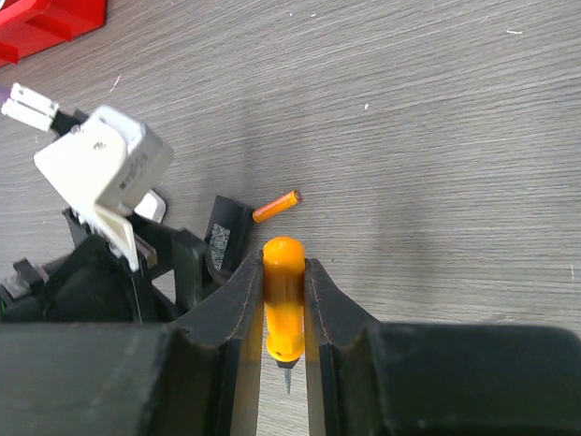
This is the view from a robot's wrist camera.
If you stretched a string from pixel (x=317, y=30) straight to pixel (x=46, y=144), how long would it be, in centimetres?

41.6 cm

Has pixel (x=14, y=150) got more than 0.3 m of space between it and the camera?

yes

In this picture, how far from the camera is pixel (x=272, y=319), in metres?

0.147 m

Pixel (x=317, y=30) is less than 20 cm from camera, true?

no

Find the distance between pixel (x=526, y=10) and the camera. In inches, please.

8.4 in

